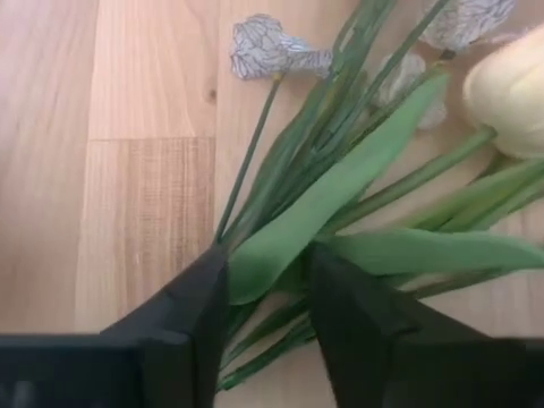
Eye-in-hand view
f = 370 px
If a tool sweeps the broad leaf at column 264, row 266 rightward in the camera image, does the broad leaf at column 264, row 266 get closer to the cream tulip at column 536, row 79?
yes
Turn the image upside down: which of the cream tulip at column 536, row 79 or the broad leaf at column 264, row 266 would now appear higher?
the broad leaf
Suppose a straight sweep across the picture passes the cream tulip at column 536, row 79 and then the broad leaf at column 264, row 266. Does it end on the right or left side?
left
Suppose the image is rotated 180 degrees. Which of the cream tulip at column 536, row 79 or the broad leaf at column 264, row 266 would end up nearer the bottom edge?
the cream tulip
